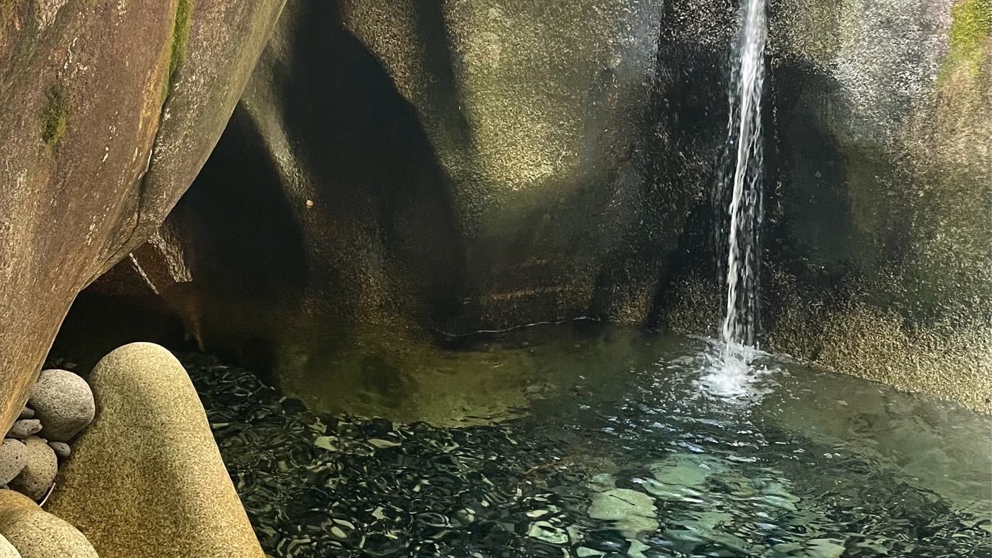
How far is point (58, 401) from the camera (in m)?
4.062
